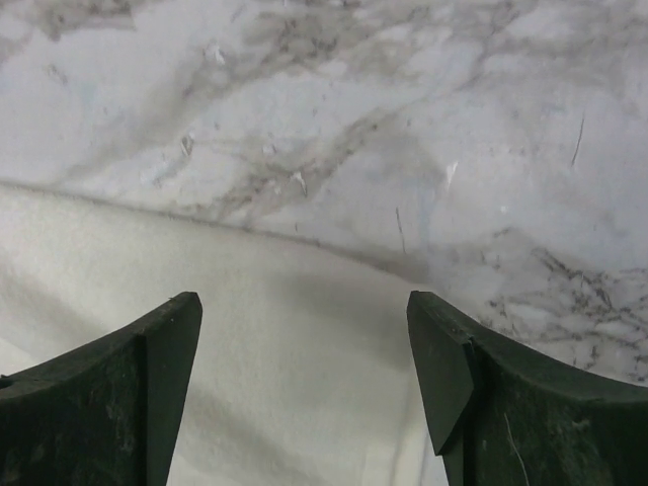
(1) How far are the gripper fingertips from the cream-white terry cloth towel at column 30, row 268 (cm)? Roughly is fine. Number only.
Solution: 17
